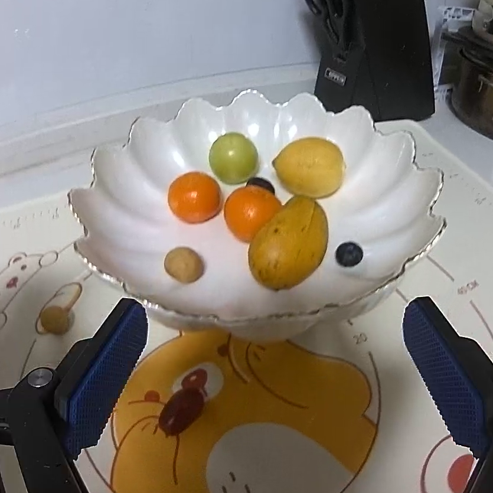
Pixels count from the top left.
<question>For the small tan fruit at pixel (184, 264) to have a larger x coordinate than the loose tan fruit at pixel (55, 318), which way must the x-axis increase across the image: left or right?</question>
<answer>Right.</answer>
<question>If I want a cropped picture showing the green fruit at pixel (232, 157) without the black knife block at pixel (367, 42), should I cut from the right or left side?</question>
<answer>Right.</answer>
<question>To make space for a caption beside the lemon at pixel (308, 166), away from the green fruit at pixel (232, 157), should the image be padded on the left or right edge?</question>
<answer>Right.</answer>
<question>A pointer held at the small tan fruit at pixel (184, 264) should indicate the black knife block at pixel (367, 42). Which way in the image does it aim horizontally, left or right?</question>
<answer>Right.</answer>
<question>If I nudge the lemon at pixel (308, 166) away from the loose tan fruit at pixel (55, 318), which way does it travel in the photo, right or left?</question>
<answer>Right.</answer>
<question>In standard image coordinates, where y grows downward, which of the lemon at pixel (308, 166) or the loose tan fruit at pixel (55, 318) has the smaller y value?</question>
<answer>The lemon.</answer>
